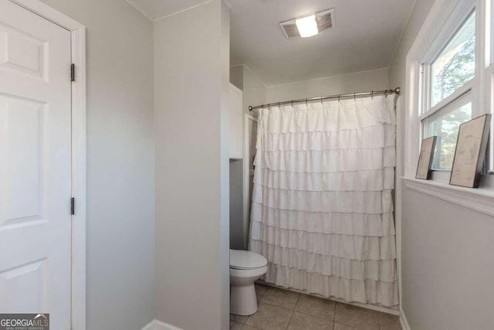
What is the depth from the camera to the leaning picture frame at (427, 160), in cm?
130.7
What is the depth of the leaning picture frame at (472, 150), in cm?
80.3
